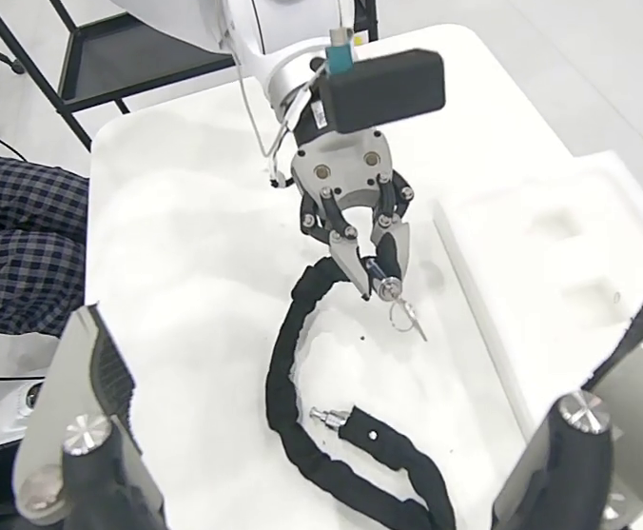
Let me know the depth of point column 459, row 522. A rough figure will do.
0.36 meters.
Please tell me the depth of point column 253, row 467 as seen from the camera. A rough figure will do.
0.41 meters.
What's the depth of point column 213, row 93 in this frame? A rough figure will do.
0.71 meters.
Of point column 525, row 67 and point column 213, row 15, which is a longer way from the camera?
Point column 525, row 67.
